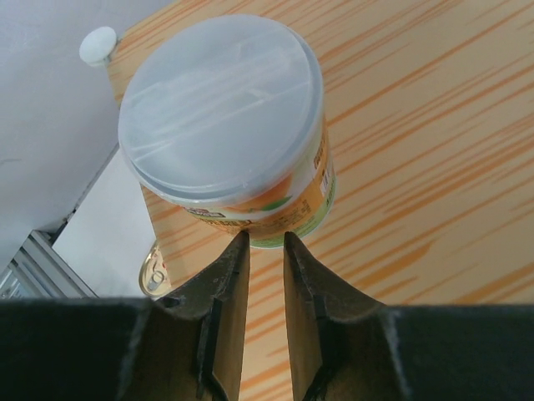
How wide do my fingers need to spread to hold the small pale-lidded can at pixel (223,135) (centimetres)?
Answer:
6.9
